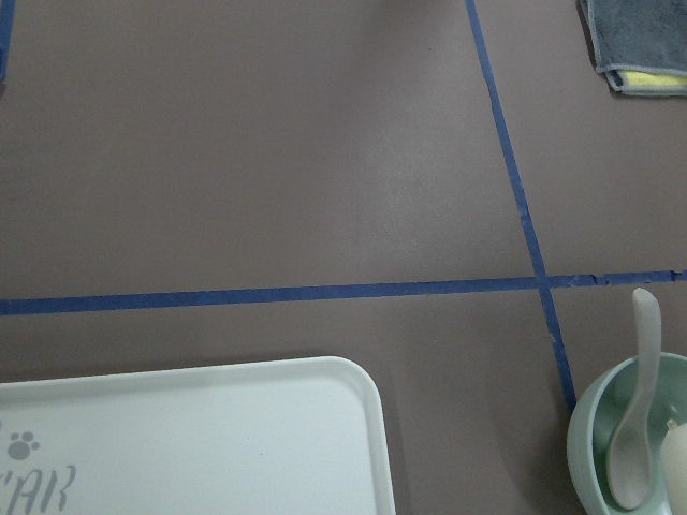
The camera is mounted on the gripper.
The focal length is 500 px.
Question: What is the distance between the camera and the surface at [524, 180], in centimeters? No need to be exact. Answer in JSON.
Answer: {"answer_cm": 42}

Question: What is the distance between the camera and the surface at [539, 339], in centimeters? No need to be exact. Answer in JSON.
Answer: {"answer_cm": 38}

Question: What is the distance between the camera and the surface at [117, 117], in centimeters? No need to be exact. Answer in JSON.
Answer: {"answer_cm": 37}

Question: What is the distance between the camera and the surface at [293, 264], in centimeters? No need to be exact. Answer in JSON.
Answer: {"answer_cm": 36}

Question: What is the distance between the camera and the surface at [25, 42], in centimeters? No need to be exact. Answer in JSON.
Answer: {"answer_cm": 37}

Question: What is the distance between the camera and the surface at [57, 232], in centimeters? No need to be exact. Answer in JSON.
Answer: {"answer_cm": 33}

